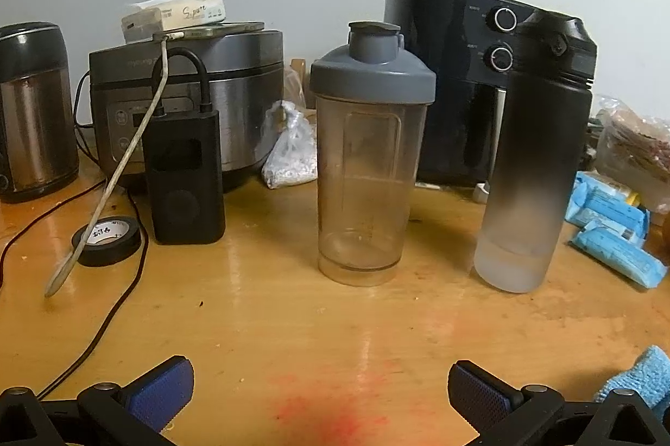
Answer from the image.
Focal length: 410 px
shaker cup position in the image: (366, 153)
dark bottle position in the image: (535, 158)
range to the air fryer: 0.488 m.
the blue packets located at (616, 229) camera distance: 0.439 m.
